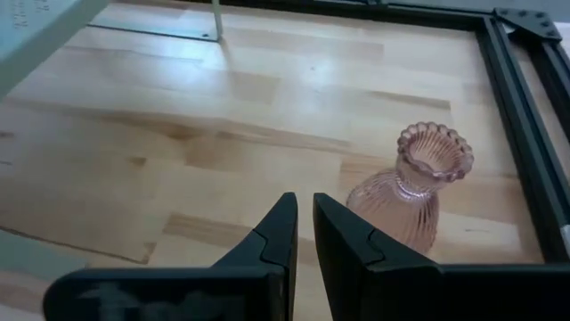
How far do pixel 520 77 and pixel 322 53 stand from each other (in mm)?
204

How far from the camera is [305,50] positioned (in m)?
0.352

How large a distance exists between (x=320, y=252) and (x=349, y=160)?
175 millimetres

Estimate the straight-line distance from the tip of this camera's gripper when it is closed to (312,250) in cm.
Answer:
11.7

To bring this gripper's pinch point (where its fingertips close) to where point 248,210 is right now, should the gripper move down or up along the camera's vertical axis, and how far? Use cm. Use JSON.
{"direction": "down", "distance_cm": 2.3}

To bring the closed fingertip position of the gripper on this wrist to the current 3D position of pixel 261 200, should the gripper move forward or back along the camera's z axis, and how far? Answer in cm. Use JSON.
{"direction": "forward", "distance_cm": 13.1}

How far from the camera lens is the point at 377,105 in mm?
297

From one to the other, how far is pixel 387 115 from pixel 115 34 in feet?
1.198

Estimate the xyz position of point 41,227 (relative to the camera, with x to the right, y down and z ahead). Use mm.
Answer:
(-196, 56, 232)

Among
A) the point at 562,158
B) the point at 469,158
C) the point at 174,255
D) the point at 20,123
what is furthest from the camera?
the point at 20,123

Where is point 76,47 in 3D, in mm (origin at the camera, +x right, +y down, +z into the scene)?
(-269, -145, 372)

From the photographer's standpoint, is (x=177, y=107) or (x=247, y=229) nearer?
(x=247, y=229)

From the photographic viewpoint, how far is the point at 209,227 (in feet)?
0.750

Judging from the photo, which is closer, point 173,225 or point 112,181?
point 173,225

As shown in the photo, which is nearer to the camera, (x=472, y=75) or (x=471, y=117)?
(x=471, y=117)

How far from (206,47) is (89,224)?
239mm

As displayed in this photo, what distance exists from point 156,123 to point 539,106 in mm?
383

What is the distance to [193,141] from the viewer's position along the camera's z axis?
0.278 meters

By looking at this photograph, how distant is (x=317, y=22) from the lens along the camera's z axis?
1.268ft

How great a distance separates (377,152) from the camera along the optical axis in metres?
0.263

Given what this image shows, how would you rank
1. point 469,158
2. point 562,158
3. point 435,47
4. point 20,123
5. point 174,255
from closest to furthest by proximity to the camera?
point 469,158
point 174,255
point 562,158
point 20,123
point 435,47

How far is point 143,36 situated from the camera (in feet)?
1.244

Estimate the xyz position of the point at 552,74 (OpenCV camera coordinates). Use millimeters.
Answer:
(275, -86, 292)

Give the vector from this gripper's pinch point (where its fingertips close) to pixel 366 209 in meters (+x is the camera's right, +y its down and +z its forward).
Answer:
(0.052, 0.019, 0.107)

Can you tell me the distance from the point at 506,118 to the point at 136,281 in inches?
13.21

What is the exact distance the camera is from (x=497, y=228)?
0.218m

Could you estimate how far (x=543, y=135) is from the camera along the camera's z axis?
0.242 metres
